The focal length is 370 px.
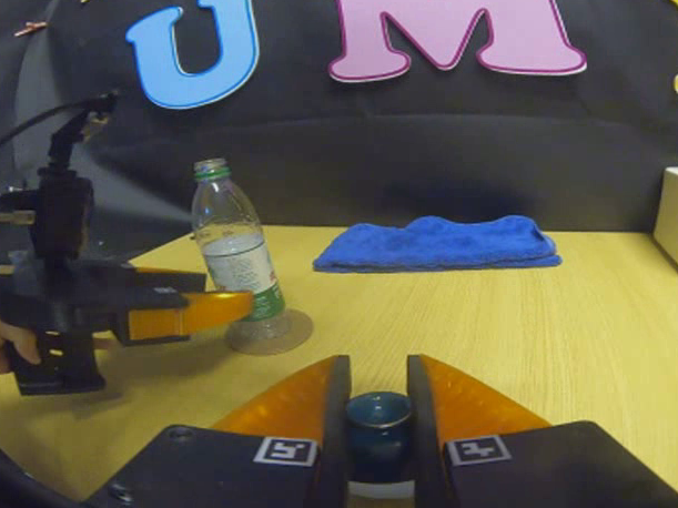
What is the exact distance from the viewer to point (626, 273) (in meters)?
0.356

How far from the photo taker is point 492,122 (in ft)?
1.427

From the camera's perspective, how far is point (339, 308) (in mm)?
400

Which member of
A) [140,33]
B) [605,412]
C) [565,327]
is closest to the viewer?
[605,412]

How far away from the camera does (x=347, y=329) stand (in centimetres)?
36.0

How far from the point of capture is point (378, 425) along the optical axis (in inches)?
3.93

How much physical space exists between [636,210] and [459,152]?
32.4 centimetres

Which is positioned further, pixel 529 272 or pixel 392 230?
pixel 392 230

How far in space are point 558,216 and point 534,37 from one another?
32.0 cm

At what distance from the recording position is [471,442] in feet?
0.238

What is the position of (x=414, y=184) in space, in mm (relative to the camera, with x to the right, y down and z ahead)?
(117, -123, 533)

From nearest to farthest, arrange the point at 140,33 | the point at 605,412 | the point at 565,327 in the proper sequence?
the point at 605,412, the point at 565,327, the point at 140,33

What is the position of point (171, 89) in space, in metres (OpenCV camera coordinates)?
(-0.321, -0.336, 0.539)

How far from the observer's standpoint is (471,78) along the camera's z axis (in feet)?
1.337

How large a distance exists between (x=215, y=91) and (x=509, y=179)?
1.674 feet

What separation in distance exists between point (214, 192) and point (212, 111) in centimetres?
37.4

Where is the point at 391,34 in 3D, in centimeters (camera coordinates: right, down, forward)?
(6.5, -34.8, 40.5)

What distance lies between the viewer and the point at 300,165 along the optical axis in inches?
22.59

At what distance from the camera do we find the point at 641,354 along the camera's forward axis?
8.93 inches

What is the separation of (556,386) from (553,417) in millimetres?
37

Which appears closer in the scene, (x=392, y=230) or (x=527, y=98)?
(x=527, y=98)

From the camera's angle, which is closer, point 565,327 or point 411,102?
point 565,327

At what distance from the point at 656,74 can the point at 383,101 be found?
42.9 cm
